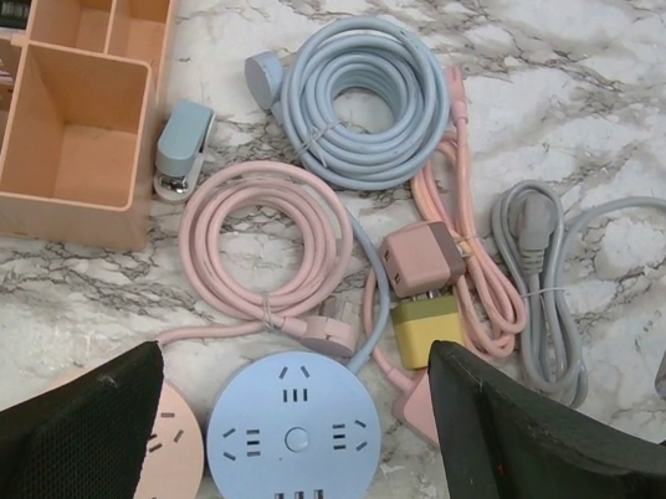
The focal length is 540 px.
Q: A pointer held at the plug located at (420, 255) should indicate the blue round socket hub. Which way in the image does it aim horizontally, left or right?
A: left
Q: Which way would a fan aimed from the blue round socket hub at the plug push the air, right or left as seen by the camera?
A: right
